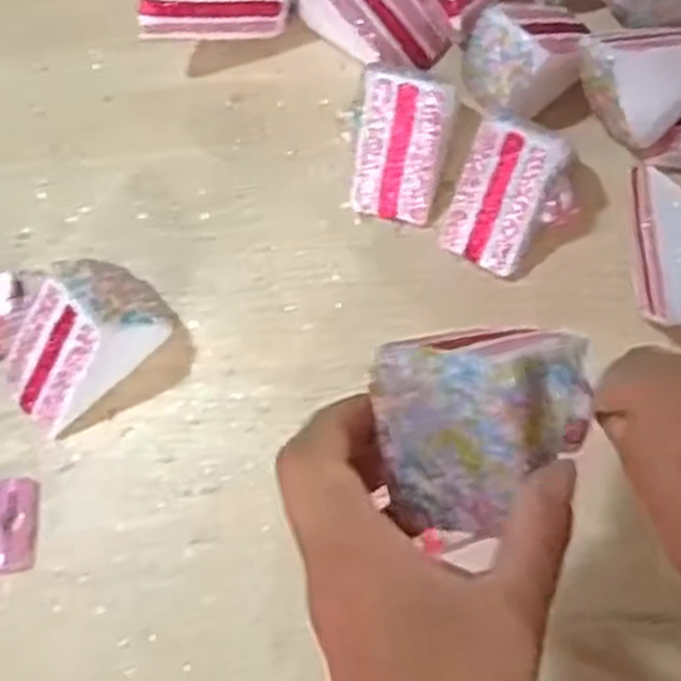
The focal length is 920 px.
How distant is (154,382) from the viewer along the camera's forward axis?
1.879 ft

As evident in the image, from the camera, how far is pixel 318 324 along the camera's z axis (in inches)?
22.26

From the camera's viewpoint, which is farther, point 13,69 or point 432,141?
point 13,69

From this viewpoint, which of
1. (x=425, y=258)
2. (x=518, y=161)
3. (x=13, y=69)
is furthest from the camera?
(x=13, y=69)

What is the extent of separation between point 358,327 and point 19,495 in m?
0.204

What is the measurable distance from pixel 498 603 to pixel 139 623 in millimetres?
302

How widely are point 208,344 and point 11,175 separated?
17.8 centimetres

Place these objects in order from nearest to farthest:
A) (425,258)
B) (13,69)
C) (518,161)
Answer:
(518,161) < (425,258) < (13,69)

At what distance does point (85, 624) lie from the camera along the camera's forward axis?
54.6cm

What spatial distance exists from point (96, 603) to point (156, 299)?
165mm

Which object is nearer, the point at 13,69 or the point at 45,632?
the point at 45,632

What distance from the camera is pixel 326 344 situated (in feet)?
1.838

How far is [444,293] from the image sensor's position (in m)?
0.560

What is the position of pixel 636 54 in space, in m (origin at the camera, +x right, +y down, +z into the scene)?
(0.174, -0.168, 0.505)

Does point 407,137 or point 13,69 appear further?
point 13,69

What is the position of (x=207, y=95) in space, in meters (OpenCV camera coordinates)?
(-0.086, -0.165, 0.621)

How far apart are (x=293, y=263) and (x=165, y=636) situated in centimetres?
21.3

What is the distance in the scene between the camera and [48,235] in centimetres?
61.2

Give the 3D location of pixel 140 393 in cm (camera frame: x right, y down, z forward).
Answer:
(-11.1, 2.6, 57.2)

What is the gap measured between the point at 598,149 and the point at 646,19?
0.091 metres

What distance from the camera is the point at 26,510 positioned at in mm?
563

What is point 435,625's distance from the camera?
289 millimetres

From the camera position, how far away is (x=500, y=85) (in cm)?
55.3
